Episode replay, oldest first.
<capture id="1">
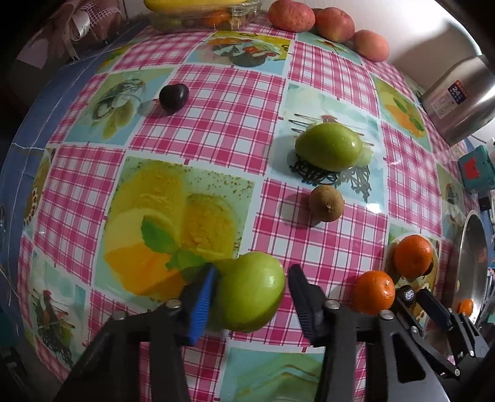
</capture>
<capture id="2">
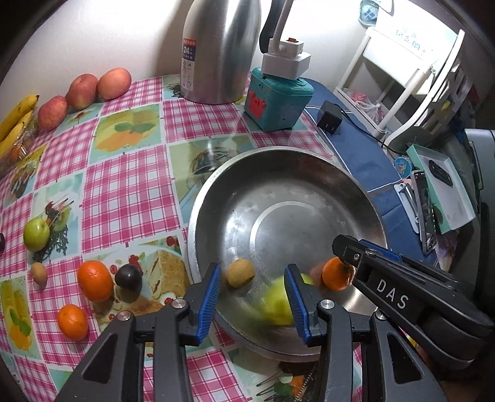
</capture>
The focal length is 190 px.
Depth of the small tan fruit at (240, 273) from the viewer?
I'd say 159 millimeters.

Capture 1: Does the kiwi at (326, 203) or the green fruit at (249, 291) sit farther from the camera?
The kiwi is more distant.

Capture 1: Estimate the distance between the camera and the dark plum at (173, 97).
Estimated at 128 millimeters.

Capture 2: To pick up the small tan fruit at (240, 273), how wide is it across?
roughly 27 millimeters

